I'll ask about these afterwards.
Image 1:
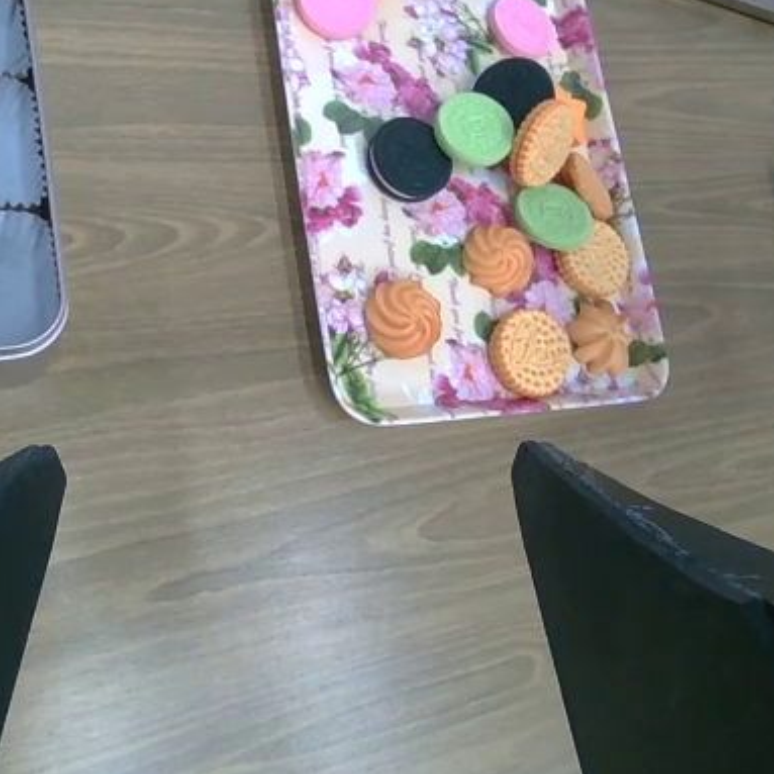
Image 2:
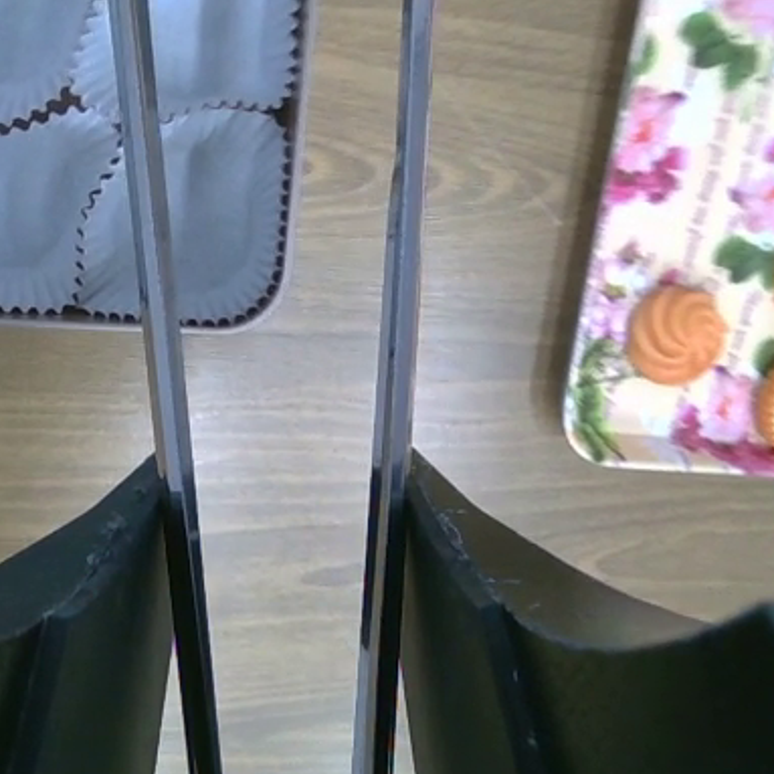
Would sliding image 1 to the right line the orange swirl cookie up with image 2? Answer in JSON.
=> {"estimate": "yes"}
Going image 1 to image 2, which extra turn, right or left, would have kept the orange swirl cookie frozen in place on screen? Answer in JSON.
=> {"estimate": "right"}
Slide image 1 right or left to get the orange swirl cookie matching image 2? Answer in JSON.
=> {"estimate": "right"}
